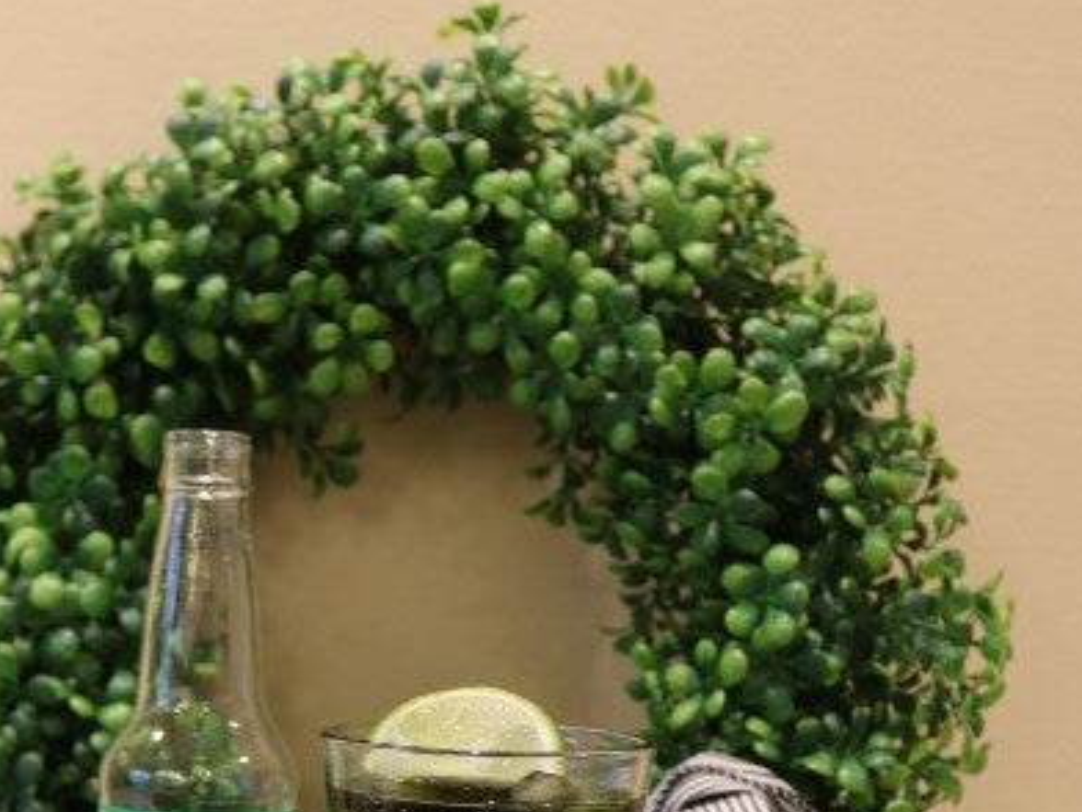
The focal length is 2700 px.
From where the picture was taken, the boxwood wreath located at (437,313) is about 99 cm away.
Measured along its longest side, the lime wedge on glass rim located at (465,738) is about 5 cm.
